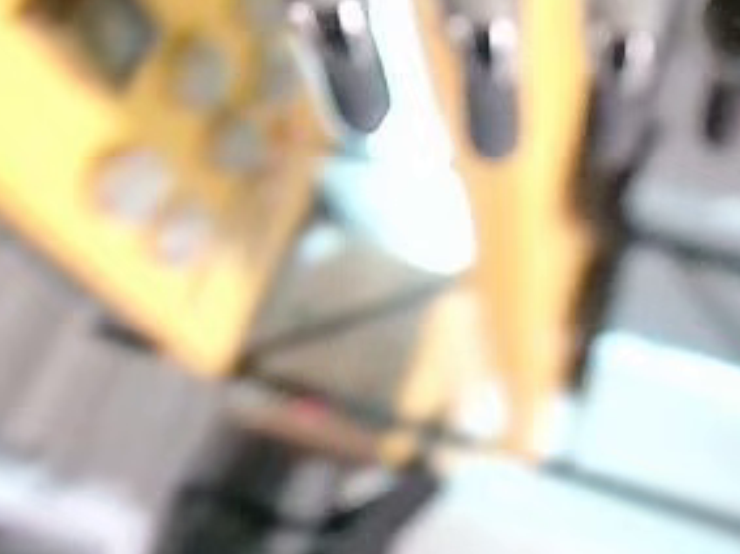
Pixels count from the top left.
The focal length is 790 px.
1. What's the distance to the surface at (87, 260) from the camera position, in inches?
37.0 inches.
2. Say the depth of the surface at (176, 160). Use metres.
1.026 metres.
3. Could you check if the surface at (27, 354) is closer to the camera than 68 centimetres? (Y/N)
N.
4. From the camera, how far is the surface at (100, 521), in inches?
22.9 inches.
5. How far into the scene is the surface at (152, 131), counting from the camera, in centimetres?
96.5 centimetres.
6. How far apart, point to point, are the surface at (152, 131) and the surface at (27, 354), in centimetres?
47.9 centimetres.
